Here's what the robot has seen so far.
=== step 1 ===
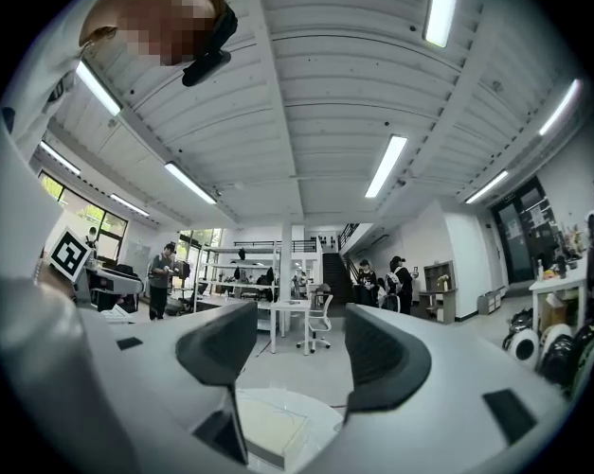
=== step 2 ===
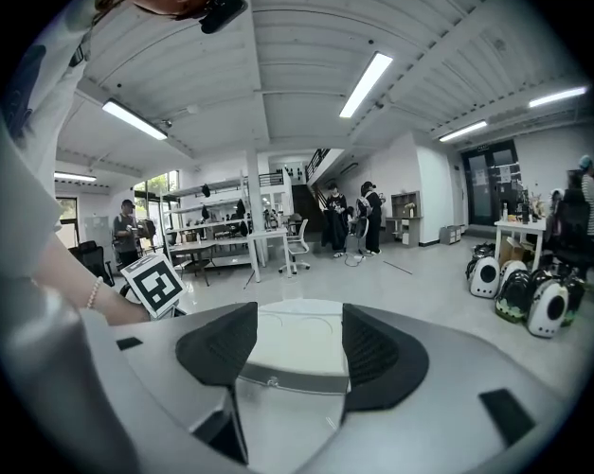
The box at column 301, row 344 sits 0.22 meters from the camera.
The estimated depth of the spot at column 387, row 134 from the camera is 2.85 meters.
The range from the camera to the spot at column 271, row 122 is 2.37 meters.
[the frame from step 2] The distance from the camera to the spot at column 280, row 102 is 1.85 meters.
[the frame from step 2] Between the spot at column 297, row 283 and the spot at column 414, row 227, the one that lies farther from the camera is the spot at column 414, row 227.
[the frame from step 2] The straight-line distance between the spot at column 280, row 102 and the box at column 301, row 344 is 2.95 meters.
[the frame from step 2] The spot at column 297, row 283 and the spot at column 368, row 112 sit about 3.44 meters from each other.
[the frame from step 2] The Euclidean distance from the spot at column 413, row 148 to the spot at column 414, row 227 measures 1.95 meters.
